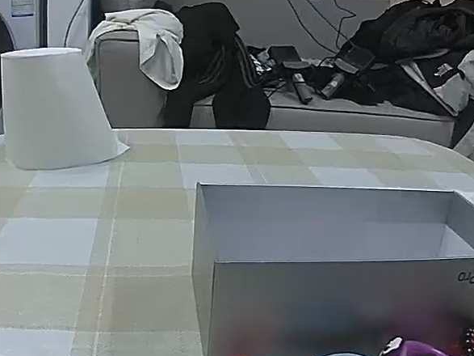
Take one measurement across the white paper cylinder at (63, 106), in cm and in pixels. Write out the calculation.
Actual size: about 10.7 cm
Endpoints: (2, 112), (101, 103)
Size in pixels = sqrt((101 - 2)^2 + (112 - 103)^2) = 99 px
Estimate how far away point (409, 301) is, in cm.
22.6
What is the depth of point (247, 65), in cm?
147.8
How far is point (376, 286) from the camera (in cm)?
22.1
